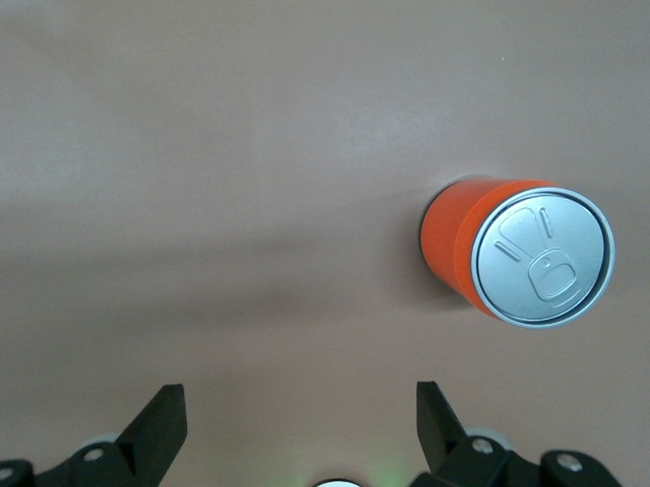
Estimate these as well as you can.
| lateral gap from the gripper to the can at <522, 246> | Right 0.235 m. |
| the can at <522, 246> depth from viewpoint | 0.444 m. |
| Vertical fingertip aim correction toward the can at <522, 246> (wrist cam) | Up. |
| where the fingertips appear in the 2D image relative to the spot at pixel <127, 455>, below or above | Above. |
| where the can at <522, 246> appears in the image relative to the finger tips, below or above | Above. |
